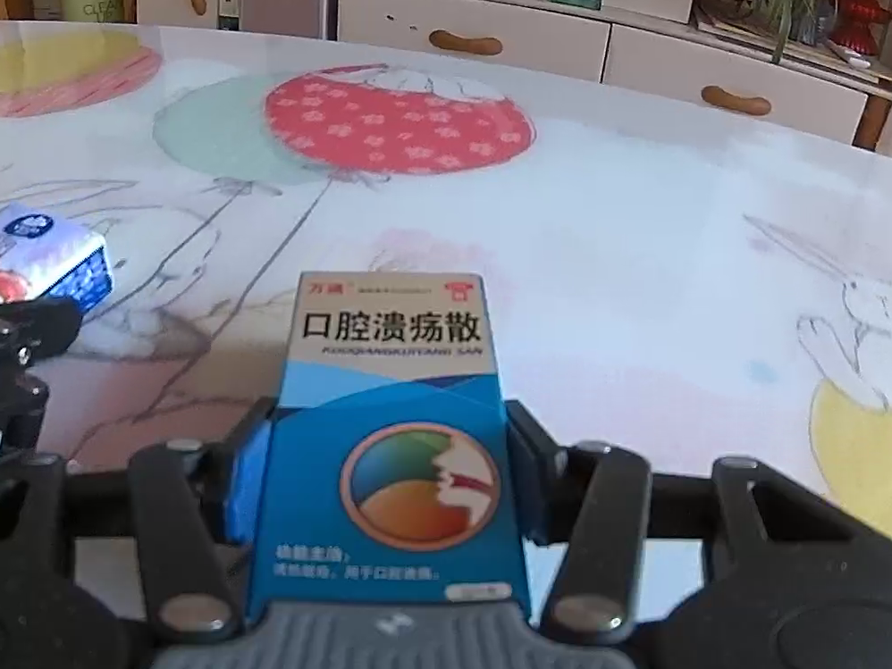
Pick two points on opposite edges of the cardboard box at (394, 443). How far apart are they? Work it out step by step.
Real span ≈ 4.1 cm
Edge pixels: (269, 445), (506, 442)
Span in pixels = √((506 - 269)² + (445 - 442)²) = 237 px
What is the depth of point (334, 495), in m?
0.102
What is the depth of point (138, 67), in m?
0.373
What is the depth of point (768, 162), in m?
0.313
